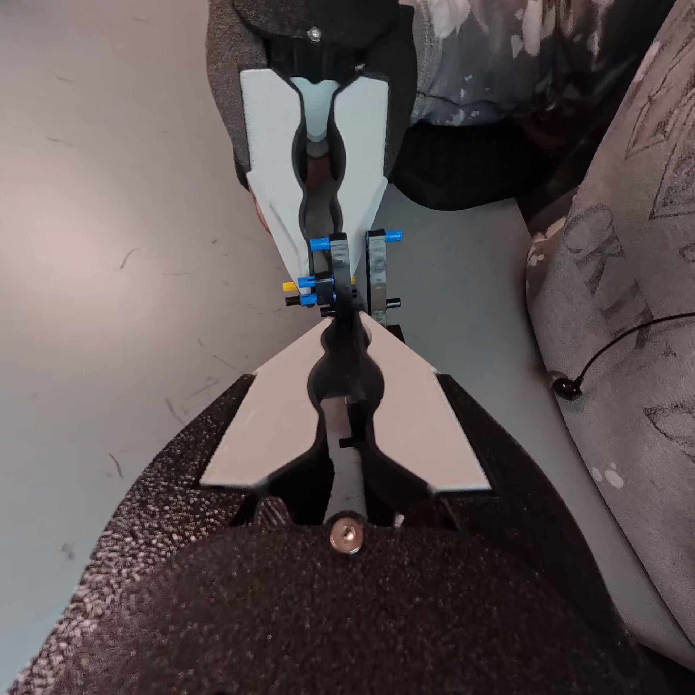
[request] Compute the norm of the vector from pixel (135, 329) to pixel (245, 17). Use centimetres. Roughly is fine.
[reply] 16 centimetres
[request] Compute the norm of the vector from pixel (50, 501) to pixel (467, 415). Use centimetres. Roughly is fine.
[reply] 18 centimetres
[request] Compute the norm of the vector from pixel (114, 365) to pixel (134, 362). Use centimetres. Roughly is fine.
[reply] 1 centimetre
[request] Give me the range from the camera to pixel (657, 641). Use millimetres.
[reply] 155 millimetres
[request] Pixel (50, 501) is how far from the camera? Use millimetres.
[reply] 132 millimetres
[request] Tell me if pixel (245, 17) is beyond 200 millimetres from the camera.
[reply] No
